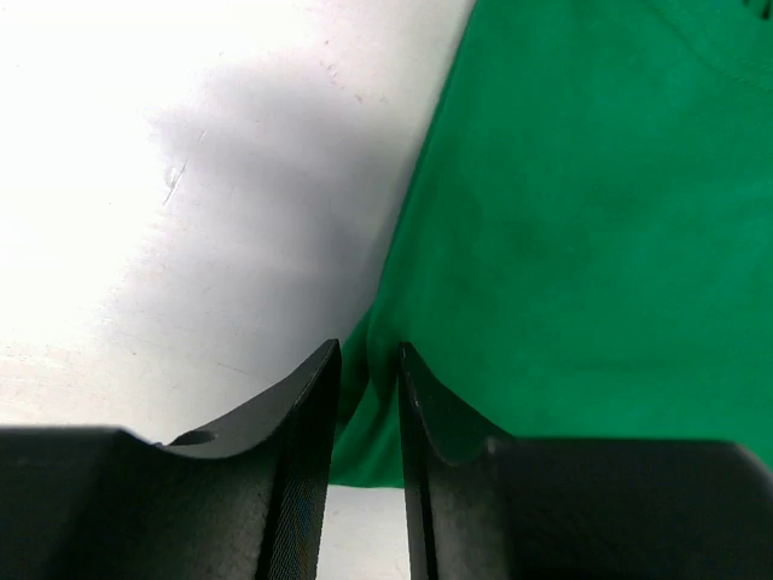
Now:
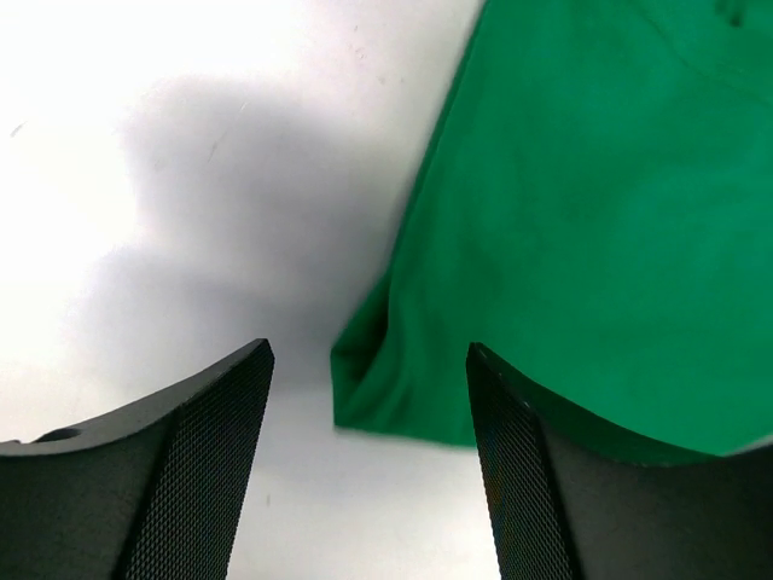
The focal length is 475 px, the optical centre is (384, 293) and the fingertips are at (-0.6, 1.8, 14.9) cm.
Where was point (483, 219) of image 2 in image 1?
[477, 240]
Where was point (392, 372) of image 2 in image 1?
[379, 412]
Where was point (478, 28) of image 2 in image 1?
[466, 34]
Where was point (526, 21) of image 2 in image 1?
[521, 24]
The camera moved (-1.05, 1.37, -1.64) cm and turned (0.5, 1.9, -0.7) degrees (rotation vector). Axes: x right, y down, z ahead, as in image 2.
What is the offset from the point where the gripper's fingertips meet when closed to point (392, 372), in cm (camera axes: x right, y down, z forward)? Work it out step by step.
Match in image 1: (379, 412)
Lens distortion: small
Corrected for the turn = (379, 412) rotated by (-0.5, -1.9, 0.7) degrees = (362, 416)
Shift in y = 416 - 372 = 44 px
Pixels from centre = 416 - 293 = 123 px
Depth = (focal length · move down - pixels from centre · move ahead) / shift = (475 · 1.37 - 123 · (-1.64)) / 44 = (650.75 - (-201.72)) / 44 = 852.47 / 44 = 19.4 cm
Right of the camera = (x - centre x) · depth / focal length = (392 - 384) · 19.4 / 475 = 0.3 cm
Down from the camera = (y - centre y) · depth / focal length = (372 - 293) · 19.4 / 475 = 3.2 cm
From the fingertips = (right, down, depth) - fingertips = (0.3, 3.2, 19.4) - (-0.6, 1.8, 14.9) = (0.9, 1.4, 4.5) cm
Between the fingers? no
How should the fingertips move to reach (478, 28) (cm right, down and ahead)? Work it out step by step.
Match in image 1: (466, 34)
Lens distortion: small
Corrected for the turn = (466, 34) rotated by (-0.5, -1.9, 0.7) degrees = (453, 42)
Shift in x = 453 - 478 = -25 px
Pixels from centre = 453 - 384 = 69 px
Depth = (focal length · move right - pixels from centre · move ahead) / shift = (475 · (-1.05) - 69 · (-1.64)) / (-25) = (-498.75 - (-113.16)) / (-25) = -385.59 / (-25) = 15.4 cm
Right of the camera = (x - centre x) · depth / focal length = (478 - 384) · 15.4 / 475 = 3.0 cm
Down from the camera = (y - centre y) · depth / focal length = (28 - 293) · 15.4 / 475 = -8.6 cm
From the fingertips = (right, down, depth) - fingertips = (3.0, -8.6, 15.4) - (-0.6, 1.8, 14.9) = (3.6, -10.4, 0.5) cm
Between the fingers? no
